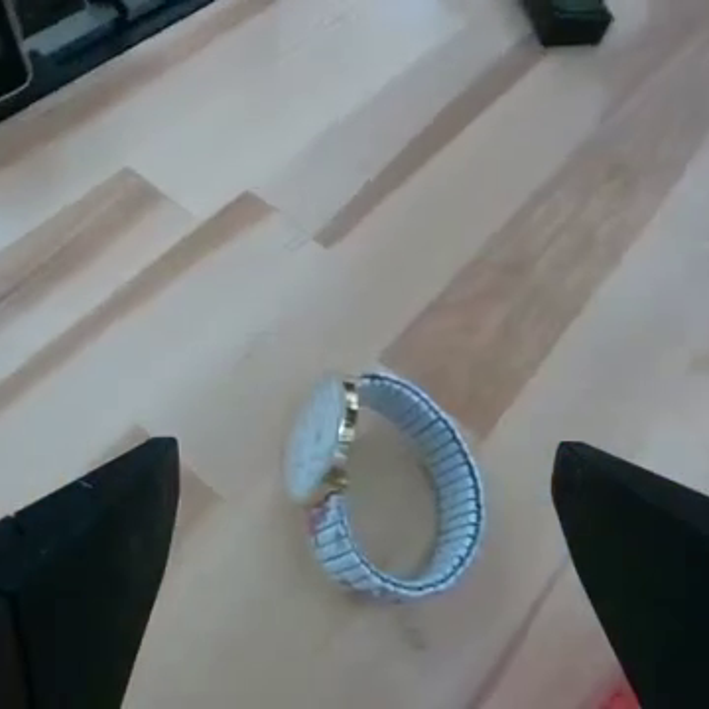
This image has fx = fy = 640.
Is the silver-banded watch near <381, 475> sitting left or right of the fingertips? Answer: right
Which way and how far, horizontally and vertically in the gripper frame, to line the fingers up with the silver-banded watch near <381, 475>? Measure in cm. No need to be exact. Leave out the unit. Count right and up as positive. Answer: (1, -5)
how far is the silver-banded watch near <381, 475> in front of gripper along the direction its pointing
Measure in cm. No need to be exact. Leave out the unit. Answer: 9
